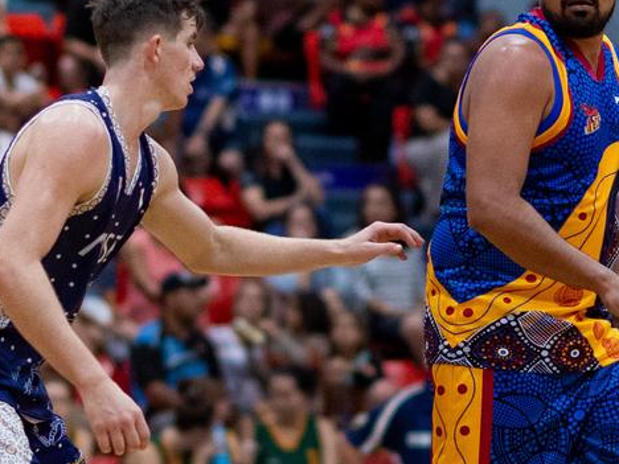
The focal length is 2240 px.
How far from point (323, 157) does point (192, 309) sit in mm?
4563

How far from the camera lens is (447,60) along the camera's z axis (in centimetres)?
1618

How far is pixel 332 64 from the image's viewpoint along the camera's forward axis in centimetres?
1701

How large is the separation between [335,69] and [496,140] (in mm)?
11853

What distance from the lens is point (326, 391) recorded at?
42.1ft

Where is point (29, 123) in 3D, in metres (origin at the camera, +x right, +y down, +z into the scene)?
(-0.60, -0.23, 4.83)

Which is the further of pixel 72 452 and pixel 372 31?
pixel 372 31

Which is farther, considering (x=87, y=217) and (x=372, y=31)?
(x=372, y=31)

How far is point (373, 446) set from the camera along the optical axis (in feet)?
36.8

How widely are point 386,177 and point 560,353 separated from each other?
10710 mm

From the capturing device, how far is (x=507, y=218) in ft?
16.8

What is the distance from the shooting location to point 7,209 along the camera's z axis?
481 centimetres

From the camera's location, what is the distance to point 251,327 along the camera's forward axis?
1286 centimetres

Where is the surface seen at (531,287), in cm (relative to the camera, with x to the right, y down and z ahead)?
(52, 13, 531)

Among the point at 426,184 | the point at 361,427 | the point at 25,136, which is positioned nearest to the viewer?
the point at 25,136

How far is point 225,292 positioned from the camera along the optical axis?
1394cm

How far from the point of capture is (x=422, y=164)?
15466 mm

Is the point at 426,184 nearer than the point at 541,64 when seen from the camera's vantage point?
No

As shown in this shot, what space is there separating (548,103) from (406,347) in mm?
8528

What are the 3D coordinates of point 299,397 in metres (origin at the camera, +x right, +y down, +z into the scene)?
(-0.05, 0.88, 11.91)

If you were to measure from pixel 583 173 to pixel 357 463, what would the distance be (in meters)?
6.28

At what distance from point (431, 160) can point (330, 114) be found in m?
1.94

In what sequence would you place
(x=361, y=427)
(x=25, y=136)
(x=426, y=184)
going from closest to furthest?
(x=25, y=136), (x=361, y=427), (x=426, y=184)
